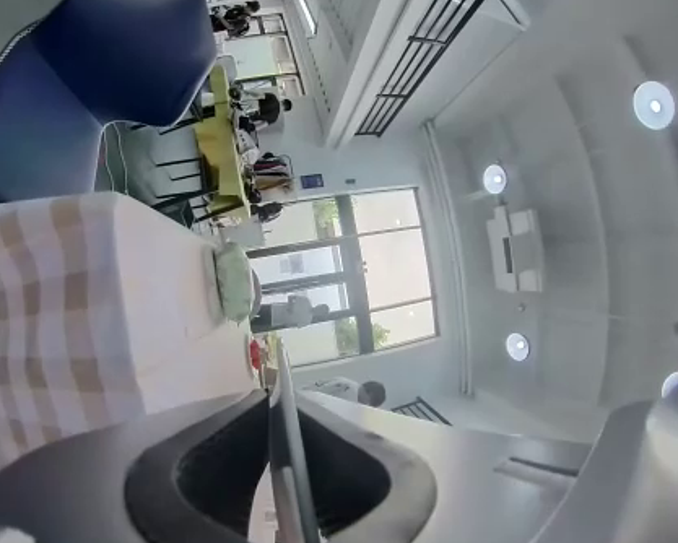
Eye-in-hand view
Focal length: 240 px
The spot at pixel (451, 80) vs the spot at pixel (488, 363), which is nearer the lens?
The spot at pixel (451, 80)

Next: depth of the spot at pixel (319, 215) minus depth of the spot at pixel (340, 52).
1.71 m

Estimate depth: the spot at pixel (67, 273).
0.13 m

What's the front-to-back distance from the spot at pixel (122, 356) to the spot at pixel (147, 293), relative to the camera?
0.04 m

